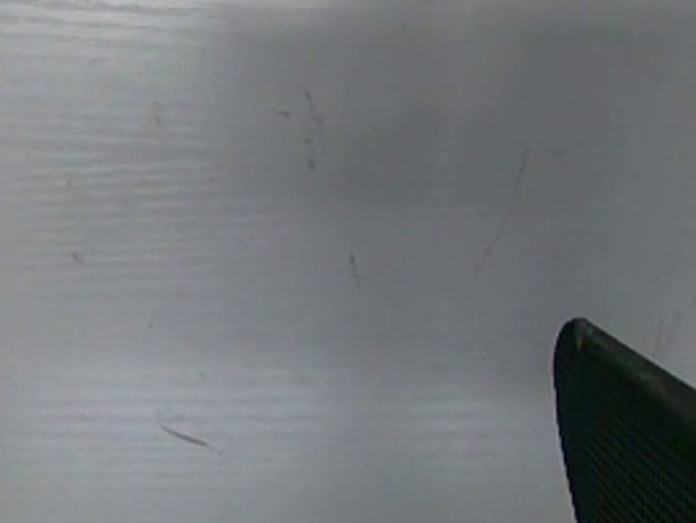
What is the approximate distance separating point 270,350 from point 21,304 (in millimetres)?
69

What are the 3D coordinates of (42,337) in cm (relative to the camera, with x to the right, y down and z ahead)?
(-8.4, 2.1, 27.8)

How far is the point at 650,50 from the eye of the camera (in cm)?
25.0

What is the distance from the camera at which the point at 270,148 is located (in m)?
0.260

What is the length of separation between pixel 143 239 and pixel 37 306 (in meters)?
0.036

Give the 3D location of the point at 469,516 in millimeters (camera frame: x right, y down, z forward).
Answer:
(34, 71, 288)

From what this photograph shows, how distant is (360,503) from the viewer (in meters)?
0.288

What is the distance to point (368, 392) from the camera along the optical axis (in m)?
0.278

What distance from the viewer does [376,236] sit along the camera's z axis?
0.872 ft

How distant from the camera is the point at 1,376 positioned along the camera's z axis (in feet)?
0.924

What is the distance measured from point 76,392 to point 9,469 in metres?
0.033

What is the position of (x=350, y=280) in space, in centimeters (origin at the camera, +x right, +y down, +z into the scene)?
(0.1, 0.5, 26.9)

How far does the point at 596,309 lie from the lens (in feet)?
0.883

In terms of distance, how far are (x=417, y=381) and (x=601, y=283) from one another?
2.15 inches

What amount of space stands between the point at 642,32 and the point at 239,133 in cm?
10.2

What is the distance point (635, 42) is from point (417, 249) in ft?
0.243

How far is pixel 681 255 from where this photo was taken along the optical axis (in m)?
0.264

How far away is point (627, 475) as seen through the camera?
0.117m
